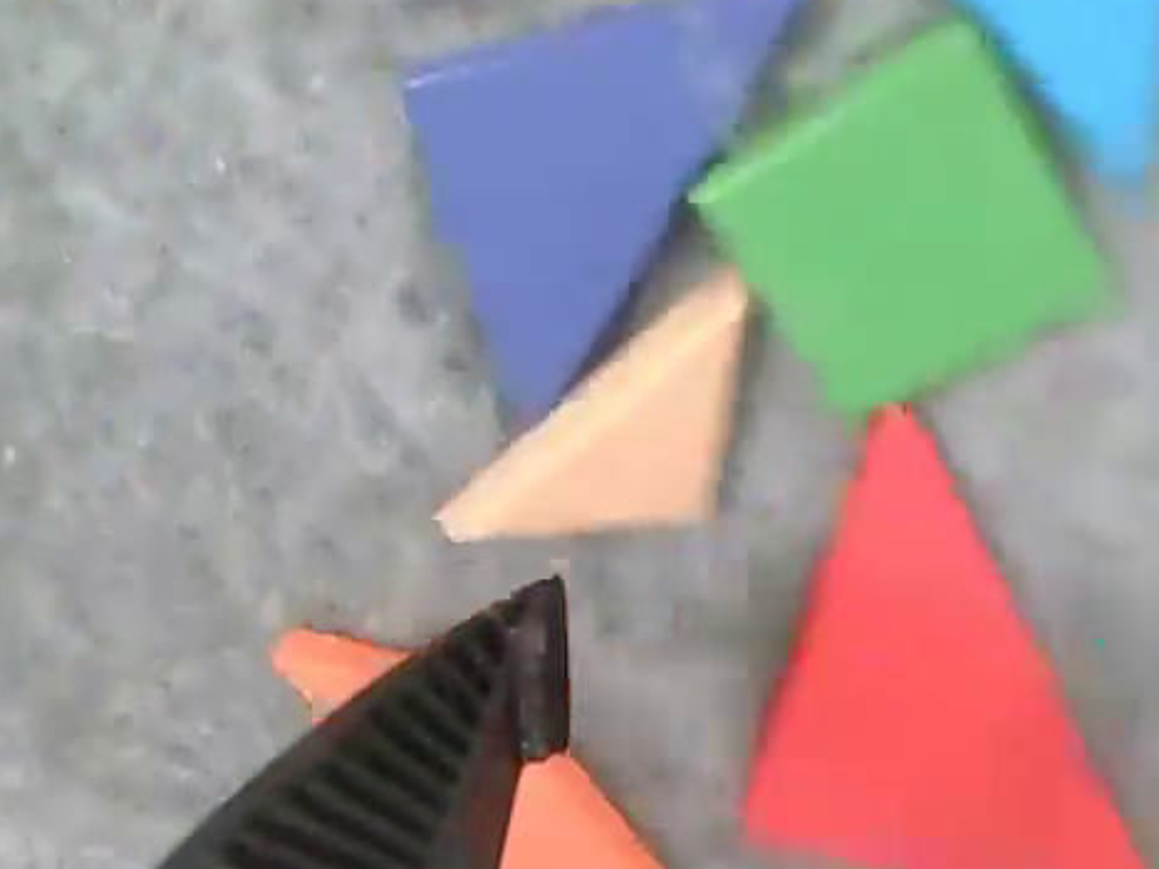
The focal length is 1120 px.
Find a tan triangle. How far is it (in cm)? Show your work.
Location: (615, 444)
Opposite edges: (575, 386), (693, 520)
Size in pixels = sqrt((693 - 575)**2 + (520 - 386)**2) = 179 px
Physical size ~ 2.5 cm
Depth = focal length * physical size / size in pixels = 1120 * 2.5 / 179 = 15.6 cm
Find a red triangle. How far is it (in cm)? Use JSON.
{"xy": [927, 711], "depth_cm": 16.6}
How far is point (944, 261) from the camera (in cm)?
13.4
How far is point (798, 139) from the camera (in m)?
0.13
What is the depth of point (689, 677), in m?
0.18
